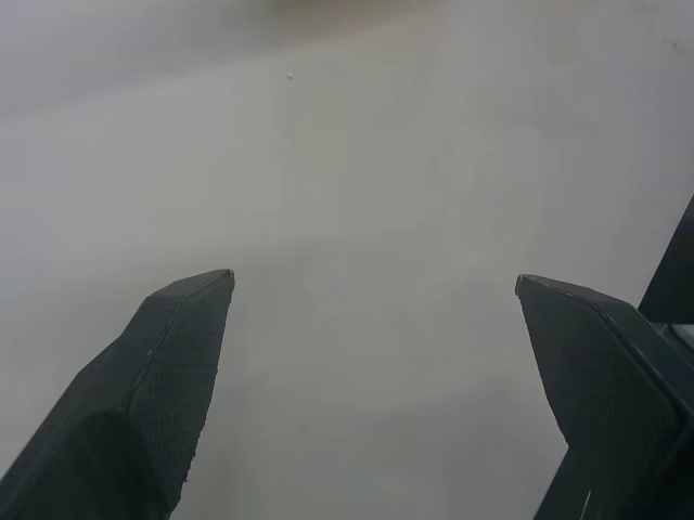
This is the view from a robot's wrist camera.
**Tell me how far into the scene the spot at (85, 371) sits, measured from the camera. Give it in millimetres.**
Roughly 64 millimetres.

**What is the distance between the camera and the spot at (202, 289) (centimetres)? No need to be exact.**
Roughly 8 centimetres.

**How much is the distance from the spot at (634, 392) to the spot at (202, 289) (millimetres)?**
Roughly 75 millimetres.

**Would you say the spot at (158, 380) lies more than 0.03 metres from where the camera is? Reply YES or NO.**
YES.

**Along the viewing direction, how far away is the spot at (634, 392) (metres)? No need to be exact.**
Roughly 0.06 metres.

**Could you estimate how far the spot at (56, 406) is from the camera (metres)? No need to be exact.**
Roughly 0.06 metres.

